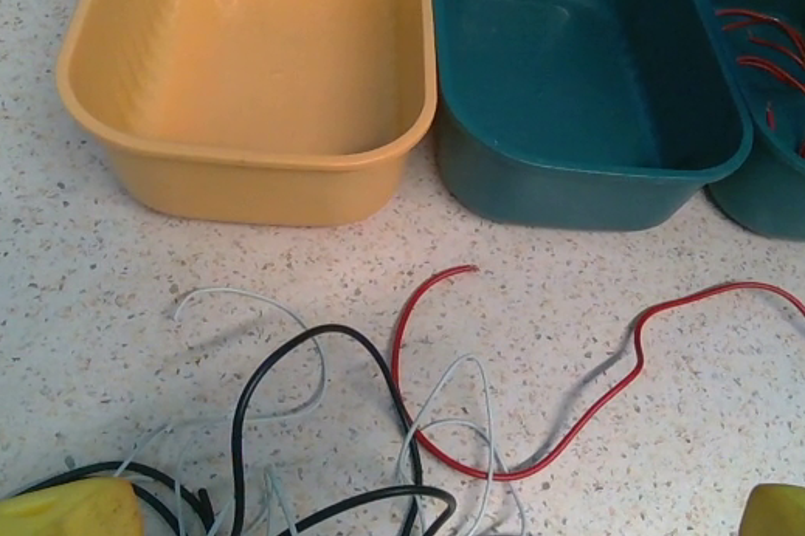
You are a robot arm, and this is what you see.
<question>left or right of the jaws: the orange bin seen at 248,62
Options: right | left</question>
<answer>left</answer>
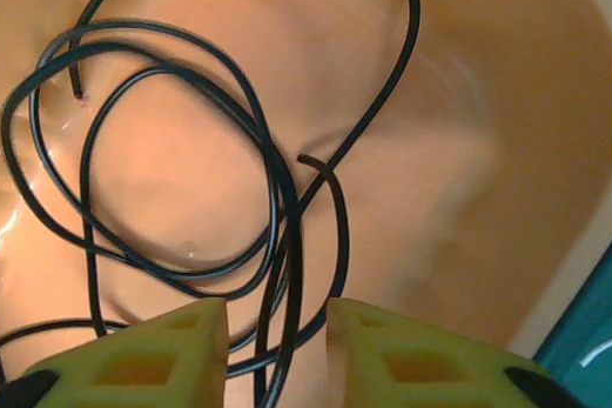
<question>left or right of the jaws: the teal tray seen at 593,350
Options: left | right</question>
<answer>right</answer>
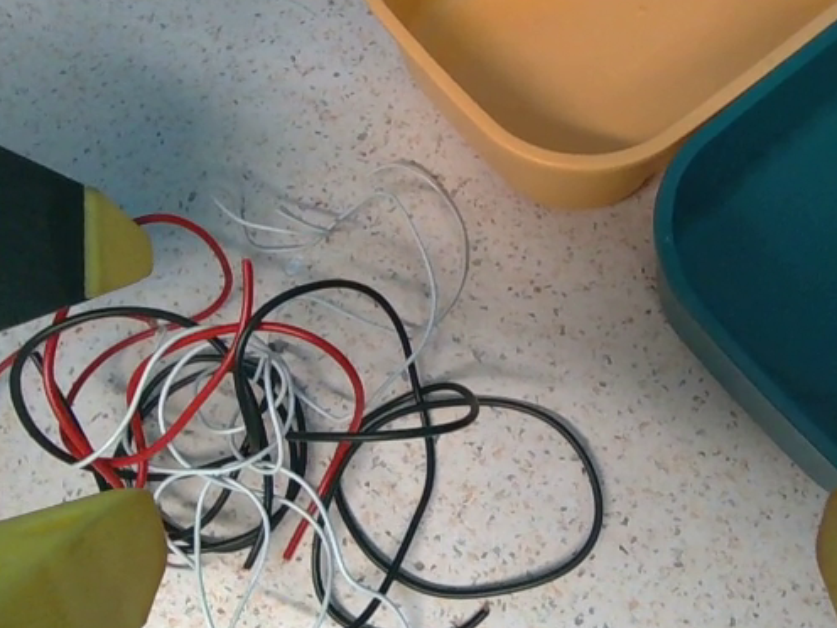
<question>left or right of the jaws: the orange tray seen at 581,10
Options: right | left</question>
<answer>right</answer>
